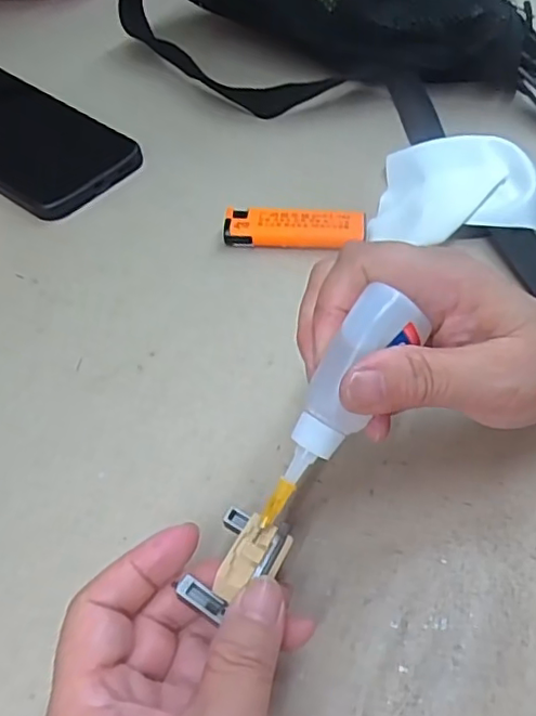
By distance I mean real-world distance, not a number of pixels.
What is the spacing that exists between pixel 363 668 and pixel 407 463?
0.086 meters

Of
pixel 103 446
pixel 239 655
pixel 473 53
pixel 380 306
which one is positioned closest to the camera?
pixel 239 655

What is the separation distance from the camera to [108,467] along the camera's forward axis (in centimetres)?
28.5

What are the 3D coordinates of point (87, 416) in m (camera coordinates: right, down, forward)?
(-0.082, 0.027, 0.302)

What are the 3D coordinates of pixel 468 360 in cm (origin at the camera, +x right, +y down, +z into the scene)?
(6.8, 0.1, 20.2)

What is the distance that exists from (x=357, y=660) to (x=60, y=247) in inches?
10.67

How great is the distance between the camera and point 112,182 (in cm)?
39.9

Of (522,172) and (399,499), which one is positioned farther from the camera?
(522,172)

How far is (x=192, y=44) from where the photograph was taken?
506 mm

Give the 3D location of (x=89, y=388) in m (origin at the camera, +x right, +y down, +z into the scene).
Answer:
(-0.084, 0.015, 0.312)

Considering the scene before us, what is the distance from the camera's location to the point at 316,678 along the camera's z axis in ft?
0.740

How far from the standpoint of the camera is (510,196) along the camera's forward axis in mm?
357

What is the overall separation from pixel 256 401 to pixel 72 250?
0.149 m

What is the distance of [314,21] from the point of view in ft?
1.407

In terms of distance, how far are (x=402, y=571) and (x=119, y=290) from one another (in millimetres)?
208

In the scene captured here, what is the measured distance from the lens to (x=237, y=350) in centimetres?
32.0

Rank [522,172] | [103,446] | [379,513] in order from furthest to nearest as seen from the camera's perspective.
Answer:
[522,172] → [103,446] → [379,513]

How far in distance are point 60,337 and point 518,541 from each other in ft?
0.786

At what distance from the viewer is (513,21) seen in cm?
40.3

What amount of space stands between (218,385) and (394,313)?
124mm

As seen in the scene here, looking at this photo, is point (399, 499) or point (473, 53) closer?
point (399, 499)

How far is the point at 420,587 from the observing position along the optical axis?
0.240m
